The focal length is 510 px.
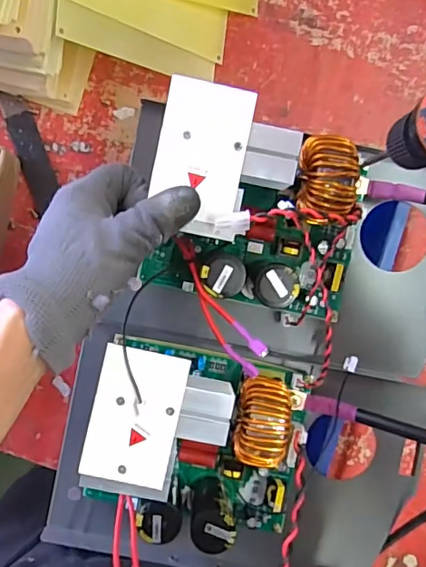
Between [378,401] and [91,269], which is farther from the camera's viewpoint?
[378,401]

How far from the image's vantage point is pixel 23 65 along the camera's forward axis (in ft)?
1.208

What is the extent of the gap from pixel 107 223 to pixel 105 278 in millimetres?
31

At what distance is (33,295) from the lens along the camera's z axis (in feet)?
0.820

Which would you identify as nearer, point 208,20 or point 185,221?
point 185,221

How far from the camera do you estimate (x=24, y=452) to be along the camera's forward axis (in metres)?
0.474

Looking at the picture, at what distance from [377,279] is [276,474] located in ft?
0.537

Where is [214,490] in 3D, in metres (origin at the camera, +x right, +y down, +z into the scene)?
(0.001, 0.148, 0.366)

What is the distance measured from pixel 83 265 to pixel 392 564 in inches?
16.79

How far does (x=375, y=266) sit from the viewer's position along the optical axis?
15.32 inches

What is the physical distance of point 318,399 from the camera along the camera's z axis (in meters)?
0.376

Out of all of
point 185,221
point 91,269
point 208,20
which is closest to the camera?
point 91,269

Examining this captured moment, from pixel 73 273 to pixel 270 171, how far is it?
0.433ft

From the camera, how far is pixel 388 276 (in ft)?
1.275

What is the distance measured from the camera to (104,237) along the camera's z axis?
0.267 m

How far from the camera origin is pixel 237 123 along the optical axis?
0.986 feet

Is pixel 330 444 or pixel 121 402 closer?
pixel 121 402

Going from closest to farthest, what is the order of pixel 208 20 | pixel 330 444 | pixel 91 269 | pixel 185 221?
pixel 91 269, pixel 185 221, pixel 330 444, pixel 208 20

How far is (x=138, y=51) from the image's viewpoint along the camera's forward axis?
412 millimetres

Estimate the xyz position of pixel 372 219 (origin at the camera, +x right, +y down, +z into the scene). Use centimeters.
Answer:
(12.4, -5.0, 39.7)

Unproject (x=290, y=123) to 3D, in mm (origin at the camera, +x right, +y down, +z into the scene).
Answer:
(71, -146, 463)

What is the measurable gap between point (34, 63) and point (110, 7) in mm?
76

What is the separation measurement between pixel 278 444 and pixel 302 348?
3.16 inches
